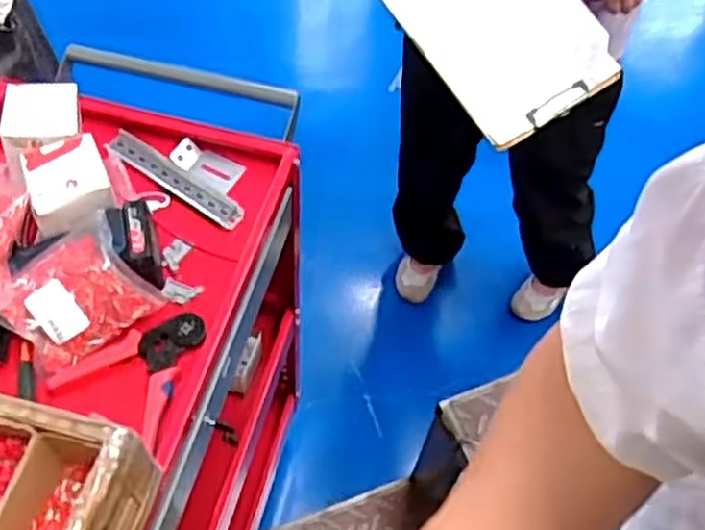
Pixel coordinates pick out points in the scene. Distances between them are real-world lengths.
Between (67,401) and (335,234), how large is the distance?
3.956ft

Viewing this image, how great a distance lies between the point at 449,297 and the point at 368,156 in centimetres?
45.5

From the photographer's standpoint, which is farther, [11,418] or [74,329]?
[74,329]

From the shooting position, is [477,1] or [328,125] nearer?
[477,1]

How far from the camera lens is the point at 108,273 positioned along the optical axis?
80.9 centimetres

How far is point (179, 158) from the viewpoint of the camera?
3.158 feet

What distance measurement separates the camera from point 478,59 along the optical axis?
0.985m

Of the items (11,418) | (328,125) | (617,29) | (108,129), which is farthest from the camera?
(328,125)

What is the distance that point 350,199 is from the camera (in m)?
2.009

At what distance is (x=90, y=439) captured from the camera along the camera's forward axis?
632mm

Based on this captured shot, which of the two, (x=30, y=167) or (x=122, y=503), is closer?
(x=122, y=503)

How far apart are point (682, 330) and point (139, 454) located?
0.514 metres

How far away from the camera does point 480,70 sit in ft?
3.220

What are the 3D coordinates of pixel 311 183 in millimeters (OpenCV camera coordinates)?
(-109, -219, 1993)

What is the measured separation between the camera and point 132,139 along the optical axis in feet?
3.167

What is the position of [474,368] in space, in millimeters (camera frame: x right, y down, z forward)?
(289, 244, 1795)

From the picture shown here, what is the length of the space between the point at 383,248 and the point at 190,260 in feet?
3.688

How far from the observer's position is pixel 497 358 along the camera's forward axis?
5.920 ft

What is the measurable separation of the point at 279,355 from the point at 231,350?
41.7cm

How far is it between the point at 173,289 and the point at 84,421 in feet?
0.839

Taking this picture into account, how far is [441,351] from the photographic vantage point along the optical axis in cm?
181.2

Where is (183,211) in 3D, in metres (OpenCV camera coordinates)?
(-0.207, -0.066, 0.915)

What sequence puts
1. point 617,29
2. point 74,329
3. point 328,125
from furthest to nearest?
point 328,125 > point 617,29 > point 74,329
